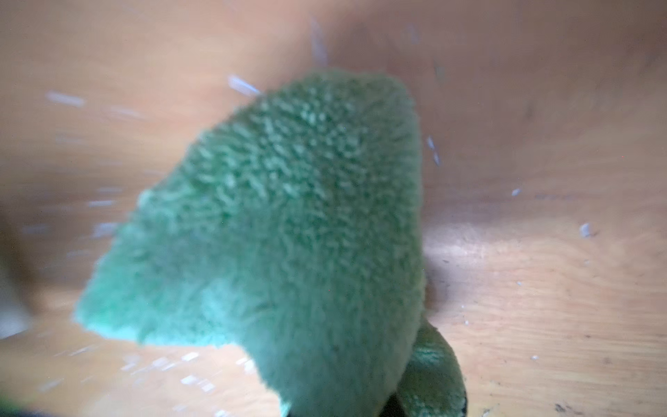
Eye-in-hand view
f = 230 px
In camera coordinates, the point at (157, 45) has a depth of 127 millimeters.
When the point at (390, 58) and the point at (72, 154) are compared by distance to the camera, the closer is the point at (390, 58).
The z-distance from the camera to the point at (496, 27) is 95 millimeters.
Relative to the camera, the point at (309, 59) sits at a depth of 113 millimeters.
